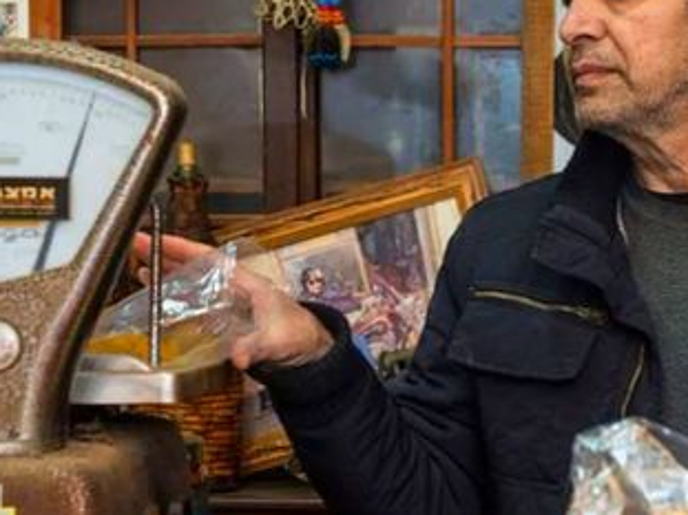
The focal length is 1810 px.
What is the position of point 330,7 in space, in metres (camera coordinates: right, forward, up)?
(-0.02, 2.97, 0.41)

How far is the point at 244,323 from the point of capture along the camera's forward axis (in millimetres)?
1748

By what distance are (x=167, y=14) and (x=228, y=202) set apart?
34cm

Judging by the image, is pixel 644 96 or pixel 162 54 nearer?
pixel 644 96

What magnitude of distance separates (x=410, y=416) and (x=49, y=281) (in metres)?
0.62

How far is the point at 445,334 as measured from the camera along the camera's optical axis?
203cm

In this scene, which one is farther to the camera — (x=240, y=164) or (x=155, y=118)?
(x=240, y=164)

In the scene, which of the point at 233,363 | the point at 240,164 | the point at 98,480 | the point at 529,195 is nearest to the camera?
the point at 98,480

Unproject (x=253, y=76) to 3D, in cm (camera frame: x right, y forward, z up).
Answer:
(-16, 316, 32)

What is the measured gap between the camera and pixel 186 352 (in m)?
1.62

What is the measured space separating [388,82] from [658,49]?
4.05ft

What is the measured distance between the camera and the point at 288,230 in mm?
2947

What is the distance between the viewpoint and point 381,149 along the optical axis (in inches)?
124

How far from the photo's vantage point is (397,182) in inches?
117

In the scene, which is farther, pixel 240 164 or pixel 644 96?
pixel 240 164

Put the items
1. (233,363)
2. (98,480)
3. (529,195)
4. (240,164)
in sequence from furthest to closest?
(240,164) > (529,195) > (233,363) > (98,480)

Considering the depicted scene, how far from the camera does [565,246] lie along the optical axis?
1901 millimetres

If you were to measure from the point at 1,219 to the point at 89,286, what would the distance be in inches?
3.5

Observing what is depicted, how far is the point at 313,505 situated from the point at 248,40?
0.87m

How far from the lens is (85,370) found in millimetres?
1537

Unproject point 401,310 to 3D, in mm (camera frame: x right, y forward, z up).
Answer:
(94, 2951, -87)

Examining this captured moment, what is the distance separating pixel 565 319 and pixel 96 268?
24.0 inches

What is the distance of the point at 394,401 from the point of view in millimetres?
1982
